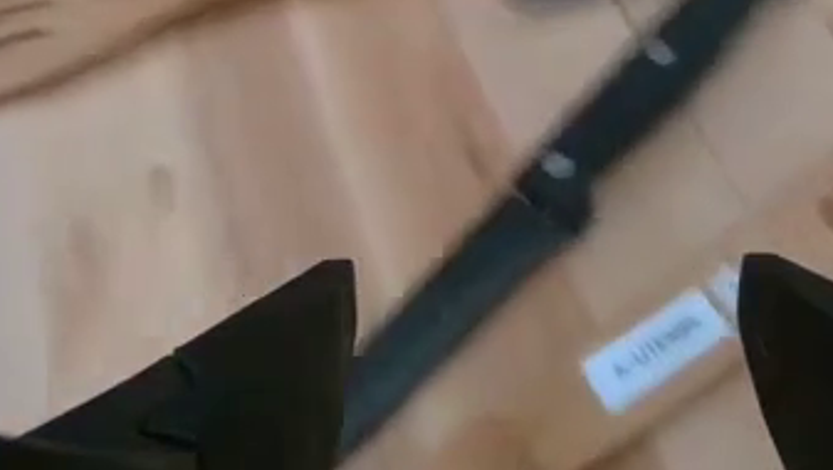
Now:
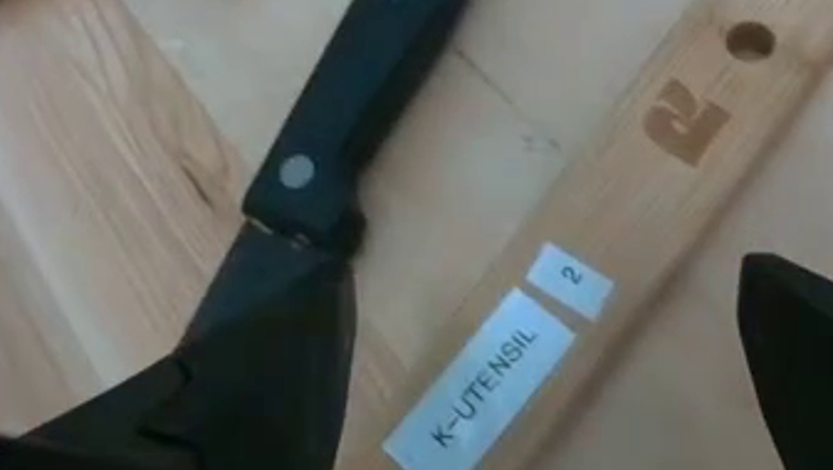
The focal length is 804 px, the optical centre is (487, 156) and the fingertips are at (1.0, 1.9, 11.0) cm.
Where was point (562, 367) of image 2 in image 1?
[715, 349]
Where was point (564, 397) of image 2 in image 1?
[715, 369]
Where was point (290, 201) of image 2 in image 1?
[550, 186]
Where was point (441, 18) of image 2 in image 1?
[677, 83]
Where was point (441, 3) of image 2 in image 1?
[680, 73]
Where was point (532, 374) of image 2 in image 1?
[692, 348]
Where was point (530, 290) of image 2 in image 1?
[704, 291]
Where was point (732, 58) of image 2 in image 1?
out of view
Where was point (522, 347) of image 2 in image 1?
[689, 328]
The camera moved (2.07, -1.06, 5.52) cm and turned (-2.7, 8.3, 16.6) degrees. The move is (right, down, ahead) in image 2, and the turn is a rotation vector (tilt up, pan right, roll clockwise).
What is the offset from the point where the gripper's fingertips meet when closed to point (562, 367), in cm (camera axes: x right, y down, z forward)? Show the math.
In image 1: (715, 349)
Lens distortion: small
Without the rotation = (715, 349) rotated by (2.7, -8.3, -16.6) degrees = (631, 251)
Shift in y = 251 - 367 = -116 px
Pixels from centre = 251 - 156 = 95 px
Depth = (focal length * move down - pixels from centre * move ahead) / shift = (804 * (-1.06) - 95 * 5.52) / (-116) = (-852.24 - 524.4) / (-116) = -1376.64 / (-116) = 11.9 cm
Right of the camera = (x - centre x) * depth / focal length = (562 - 487) * 11.9 / 804 = 1.1 cm
Down from the camera = (y - centre y) * depth / focal length = (367 - 156) * 11.9 / 804 = 3.1 cm
From the fingertips = (right, down, depth) - fingertips = (1.1, 3.1, 11.9) - (1.0, 1.9, 11.0) = (0.1, 1.2, 0.9) cm
Between the fingers? maybe
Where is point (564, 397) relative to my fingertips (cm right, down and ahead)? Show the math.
In image 1: (715, 369)
Lens distortion: small
Without the rotation = (715, 369) rotated by (2.7, -8.3, -16.6) degrees = (637, 269)
Shift in y = 269 - 397 = -128 px
Pixels from centre = 269 - 156 = 113 px
Depth = (focal length * move down - pixels from centre * move ahead) / shift = (804 * (-1.06) - 113 * 5.52) / (-128) = (-852.24 - 623.76) / (-128) = -1476 / (-128) = 11.5 cm
Right of the camera = (x - centre x) * depth / focal length = (564 - 487) * 11.5 / 804 = 1.1 cm
Down from the camera = (y - centre y) * depth / focal length = (397 - 156) * 11.5 / 804 = 3.4 cm
From the fingertips = (right, down, depth) - fingertips = (1.1, 3.4, 11.5) - (1.0, 1.9, 11.0) = (0.1, 1.5, 0.5) cm
Between the fingers? maybe
